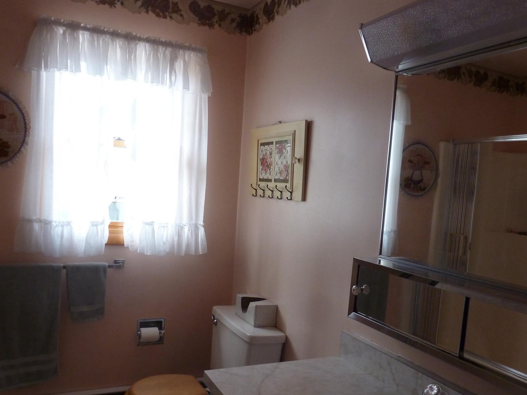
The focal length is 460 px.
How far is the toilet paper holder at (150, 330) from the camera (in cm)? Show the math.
Edges: (137, 331), (164, 332)
True span ≈ 16.0 cm
Span in pixels = √((164 - 137)² + (332 - 331)²) = 27 px
Depth = focal length × true span / span in pixels = 460 × 16.0 / 27 = 272.6 cm
